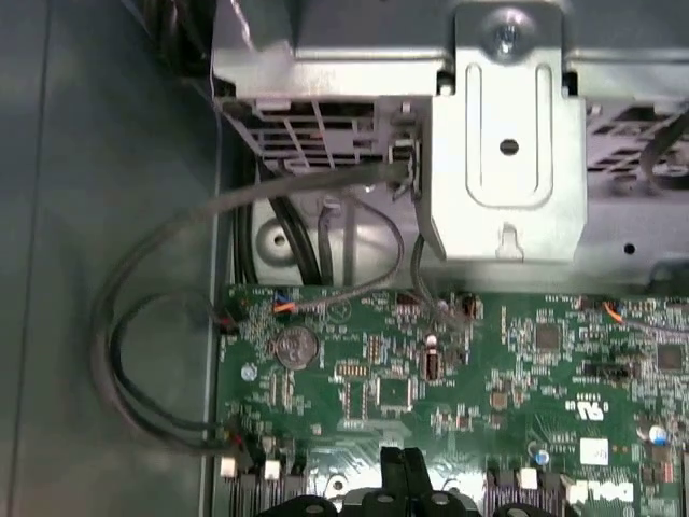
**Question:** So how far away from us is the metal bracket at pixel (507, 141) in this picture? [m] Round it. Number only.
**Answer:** 0.13

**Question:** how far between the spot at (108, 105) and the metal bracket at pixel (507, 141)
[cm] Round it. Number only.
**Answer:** 13

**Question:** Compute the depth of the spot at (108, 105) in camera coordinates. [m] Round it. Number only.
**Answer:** 0.13

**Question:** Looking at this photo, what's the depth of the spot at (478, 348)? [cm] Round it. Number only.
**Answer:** 21

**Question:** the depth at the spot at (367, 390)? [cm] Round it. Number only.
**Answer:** 21

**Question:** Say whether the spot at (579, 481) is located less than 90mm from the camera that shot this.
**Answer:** No.

